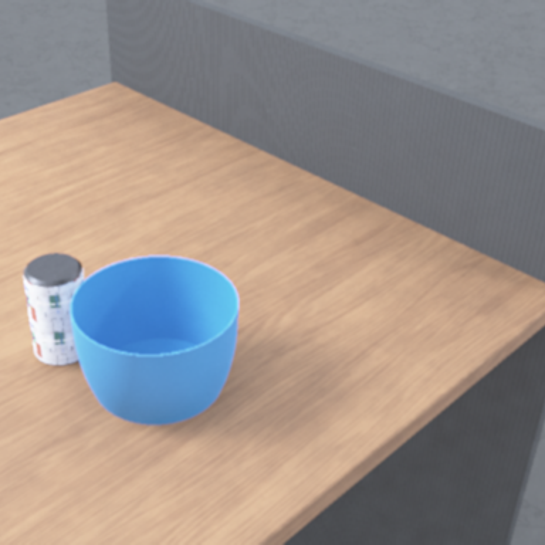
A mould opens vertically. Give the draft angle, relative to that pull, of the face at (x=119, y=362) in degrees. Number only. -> 1
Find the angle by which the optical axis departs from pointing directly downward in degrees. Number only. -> 56
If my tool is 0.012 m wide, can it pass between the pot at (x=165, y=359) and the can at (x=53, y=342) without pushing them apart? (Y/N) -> N
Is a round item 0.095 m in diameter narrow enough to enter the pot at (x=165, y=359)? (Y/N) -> Y
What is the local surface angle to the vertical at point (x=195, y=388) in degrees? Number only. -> 8
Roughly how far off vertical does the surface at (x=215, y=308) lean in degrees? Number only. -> 6
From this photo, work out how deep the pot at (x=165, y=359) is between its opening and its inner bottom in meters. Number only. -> 0.110
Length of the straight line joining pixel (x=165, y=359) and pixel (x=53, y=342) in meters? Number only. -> 0.190
